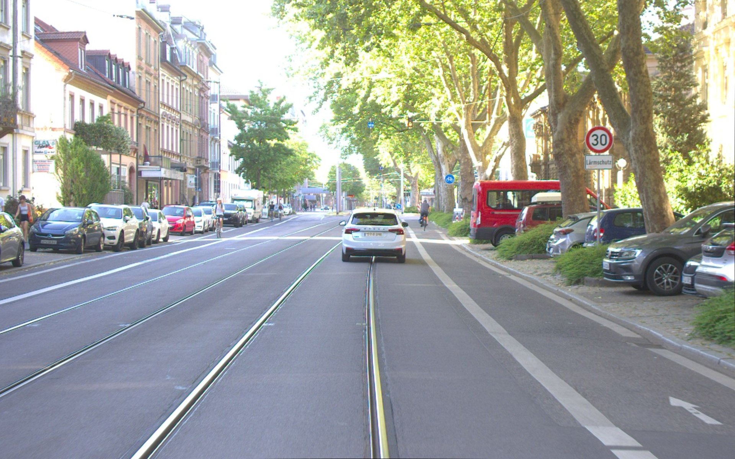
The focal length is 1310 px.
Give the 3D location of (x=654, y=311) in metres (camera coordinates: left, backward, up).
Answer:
(-4.62, -20.95, -1.38)

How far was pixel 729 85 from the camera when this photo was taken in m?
62.3

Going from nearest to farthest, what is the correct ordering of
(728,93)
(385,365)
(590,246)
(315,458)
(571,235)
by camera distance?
(315,458) < (385,365) < (590,246) < (571,235) < (728,93)

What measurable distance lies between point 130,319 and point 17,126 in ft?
126

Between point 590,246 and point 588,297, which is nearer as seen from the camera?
point 588,297

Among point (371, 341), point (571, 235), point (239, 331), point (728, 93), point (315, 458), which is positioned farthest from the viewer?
point (728, 93)

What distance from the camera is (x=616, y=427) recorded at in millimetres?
9582

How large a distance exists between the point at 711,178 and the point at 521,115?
26.5 ft

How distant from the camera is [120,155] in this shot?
79.0m

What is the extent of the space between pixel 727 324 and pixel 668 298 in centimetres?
708

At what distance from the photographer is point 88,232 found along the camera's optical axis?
41.4 m

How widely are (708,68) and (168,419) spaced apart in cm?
6072

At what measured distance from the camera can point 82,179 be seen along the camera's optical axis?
67.3m

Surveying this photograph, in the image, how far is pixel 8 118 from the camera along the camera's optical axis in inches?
2049

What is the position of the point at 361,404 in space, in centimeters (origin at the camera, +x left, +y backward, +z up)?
(3, -1015, -138)

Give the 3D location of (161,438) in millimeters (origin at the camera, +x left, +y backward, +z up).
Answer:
(1349, -8692, -1405)

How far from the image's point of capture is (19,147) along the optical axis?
56533 millimetres

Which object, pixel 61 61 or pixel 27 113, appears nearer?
pixel 27 113

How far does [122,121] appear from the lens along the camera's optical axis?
70.2m

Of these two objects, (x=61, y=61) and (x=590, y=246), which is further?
(x=61, y=61)

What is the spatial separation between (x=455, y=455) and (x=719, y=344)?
859 centimetres

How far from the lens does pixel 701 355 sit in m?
15.5

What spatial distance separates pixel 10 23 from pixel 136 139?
66.0 ft
